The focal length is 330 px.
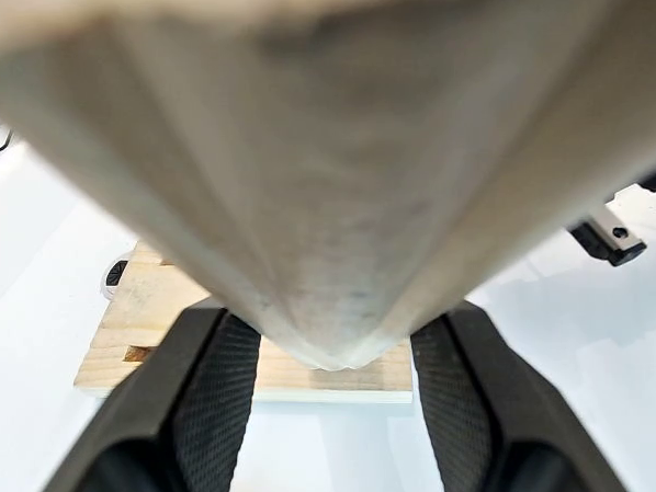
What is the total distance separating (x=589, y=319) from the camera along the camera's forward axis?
0.216 m

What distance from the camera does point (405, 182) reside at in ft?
0.141

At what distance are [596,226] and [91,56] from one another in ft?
0.729

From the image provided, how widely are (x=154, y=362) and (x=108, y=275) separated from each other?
0.801 ft

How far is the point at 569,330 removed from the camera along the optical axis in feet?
0.698

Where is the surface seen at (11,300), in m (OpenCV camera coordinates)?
(-0.249, 0.043, 0.260)

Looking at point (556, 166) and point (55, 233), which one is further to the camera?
point (55, 233)

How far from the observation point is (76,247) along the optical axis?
0.285 metres

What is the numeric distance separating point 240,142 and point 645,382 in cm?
26.6

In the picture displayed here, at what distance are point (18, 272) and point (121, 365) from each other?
17.8 centimetres

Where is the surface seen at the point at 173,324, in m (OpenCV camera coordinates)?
(-0.033, 0.017, 0.069)

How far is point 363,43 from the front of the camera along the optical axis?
0.037m

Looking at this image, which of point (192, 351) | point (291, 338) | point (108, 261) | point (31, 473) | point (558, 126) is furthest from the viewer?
point (108, 261)

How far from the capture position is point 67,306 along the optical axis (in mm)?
252

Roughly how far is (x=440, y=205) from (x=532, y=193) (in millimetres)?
12

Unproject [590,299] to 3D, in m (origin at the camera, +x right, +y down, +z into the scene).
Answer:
(0.180, 0.037, 0.224)

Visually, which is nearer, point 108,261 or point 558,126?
point 558,126

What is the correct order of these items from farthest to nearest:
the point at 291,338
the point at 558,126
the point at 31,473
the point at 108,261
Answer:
the point at 108,261, the point at 31,473, the point at 291,338, the point at 558,126

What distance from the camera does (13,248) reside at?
0.293 meters

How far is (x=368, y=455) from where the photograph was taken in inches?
6.94

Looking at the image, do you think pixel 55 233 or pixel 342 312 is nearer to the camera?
pixel 342 312

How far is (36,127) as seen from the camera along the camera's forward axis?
4.2cm

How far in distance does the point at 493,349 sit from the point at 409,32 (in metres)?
0.053
